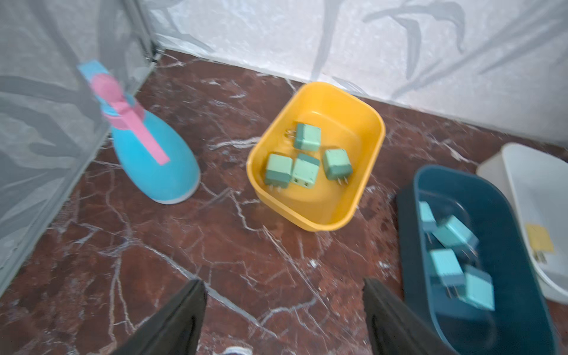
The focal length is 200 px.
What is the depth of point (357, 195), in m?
0.281
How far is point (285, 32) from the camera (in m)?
0.414
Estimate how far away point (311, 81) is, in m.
0.494
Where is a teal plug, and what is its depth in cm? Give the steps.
Location: (306, 165)
Endpoints: (300, 185), (310, 156)
Apparent size = √((310 - 300)² + (185 - 156)²) = 31 px
Actual size ≈ 4.9 cm
Depth = focal length · actual size / apparent size = 200 · 4.9 / 31 = 31.6 cm
